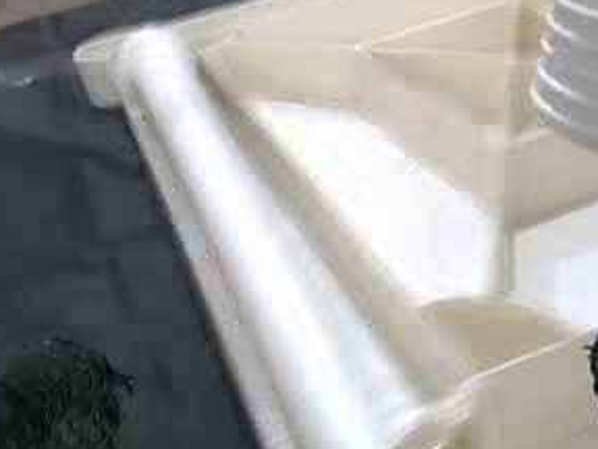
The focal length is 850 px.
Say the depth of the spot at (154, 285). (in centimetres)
Approximately 35.0 centimetres.

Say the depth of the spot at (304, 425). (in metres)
Estimated at 0.217 metres.

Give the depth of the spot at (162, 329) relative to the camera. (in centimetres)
Approximately 32.0 centimetres.

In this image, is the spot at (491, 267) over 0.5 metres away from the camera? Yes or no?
no

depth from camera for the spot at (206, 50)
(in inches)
Its depth is about 19.6 inches.

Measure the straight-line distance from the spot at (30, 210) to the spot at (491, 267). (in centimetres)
They're about 26.6 centimetres apart.

